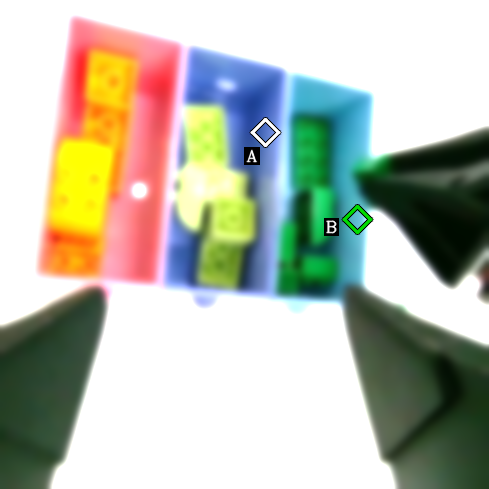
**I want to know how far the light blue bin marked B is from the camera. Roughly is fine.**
About 30cm.

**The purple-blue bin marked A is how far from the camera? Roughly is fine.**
About 30cm.

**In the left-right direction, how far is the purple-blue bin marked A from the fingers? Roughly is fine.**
3cm to the right.

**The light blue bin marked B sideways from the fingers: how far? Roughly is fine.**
10cm to the right.

